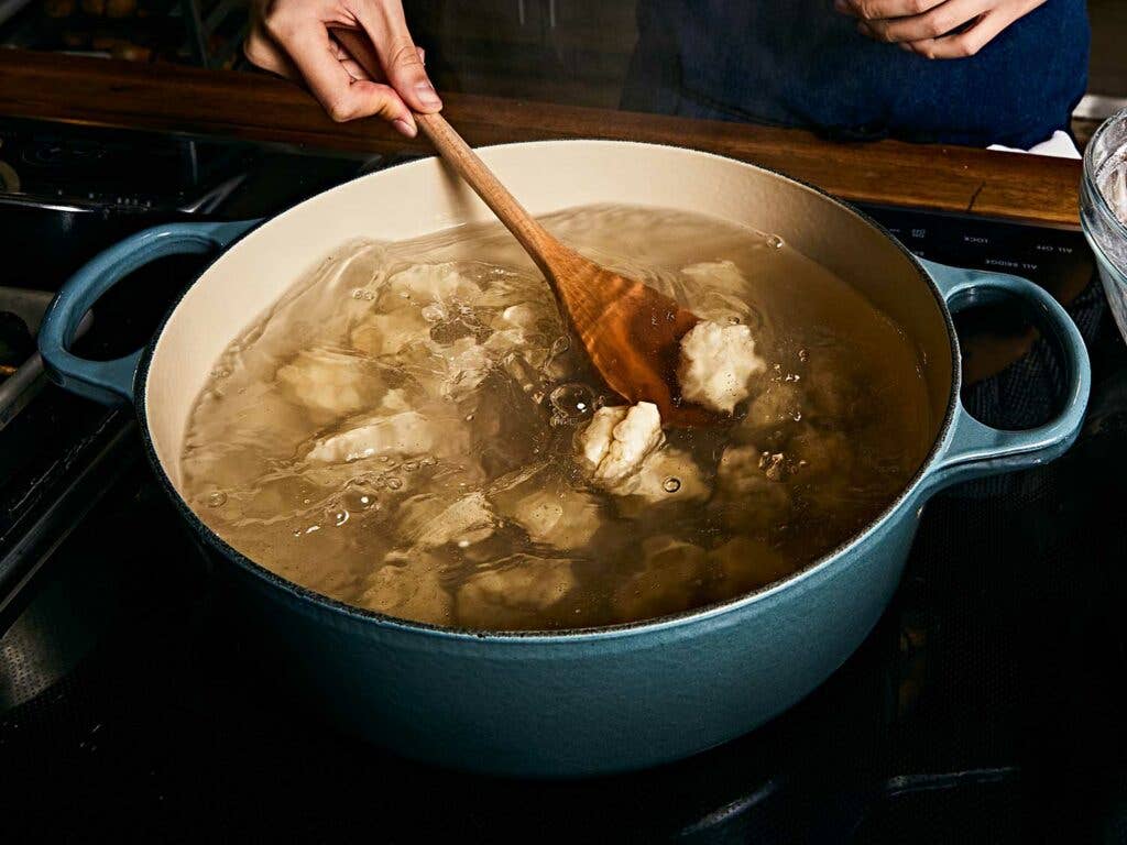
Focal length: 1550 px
- How far away does the cast iron pot rim sit from the point where this was shot? Tell me briefly.
- Close to 479mm.
- What distance is the dumpling at (x=385, y=438) from the camera at? Tell me briefly.
- I'd estimate 617mm.
- How far is the white cloth from me, looking through this camera? Tell me briefly.
- I'd estimate 866mm.
- what is distance of the wooden spoon to the camera
Tell me briefly.
- Its depth is about 659mm.
- Straight-line distance, the dumpling at (x=385, y=438) to the white cloth at (x=1048, y=146)? Tell me briefly.
- About 452mm, straight-line.
- Find the depth of the point at (x=255, y=233). Tell me briefly.
- The camera is 647mm from the point at (x=255, y=233).
- For the point at (x=476, y=415) and the point at (x=23, y=299), which is farther from the camera? Tell me briefly.
- The point at (x=23, y=299) is deeper.
